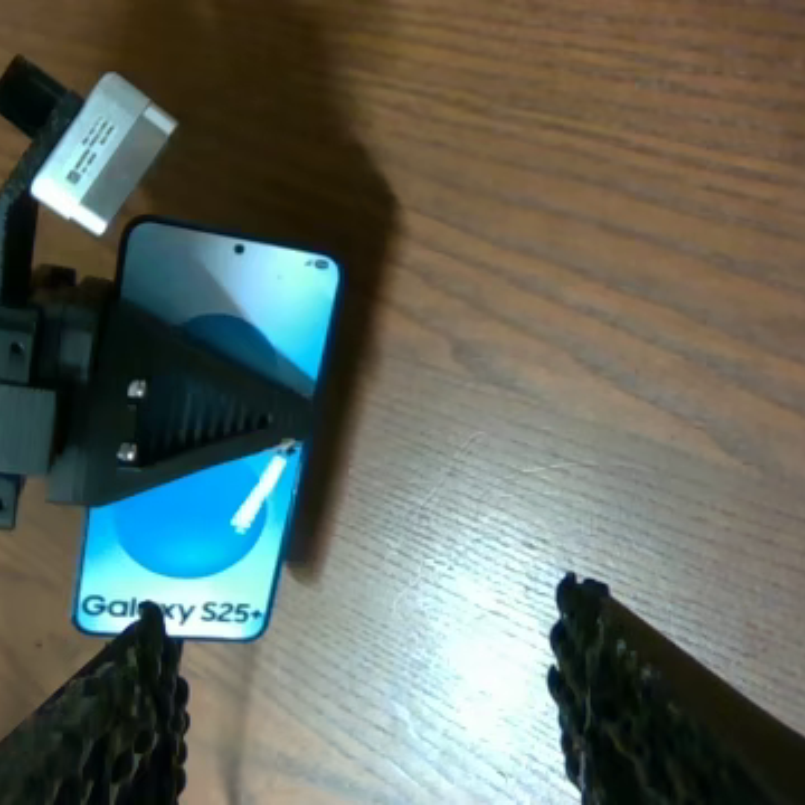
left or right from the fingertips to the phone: Left.
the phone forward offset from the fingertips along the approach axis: 147 millimetres.
